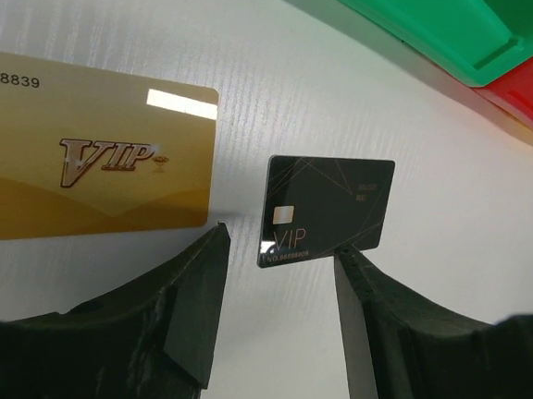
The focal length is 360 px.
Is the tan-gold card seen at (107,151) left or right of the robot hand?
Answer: Left
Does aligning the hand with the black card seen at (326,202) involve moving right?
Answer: Yes
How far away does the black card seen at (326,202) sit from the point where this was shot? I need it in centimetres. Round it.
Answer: 18 cm
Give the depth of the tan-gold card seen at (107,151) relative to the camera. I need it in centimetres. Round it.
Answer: 12 cm
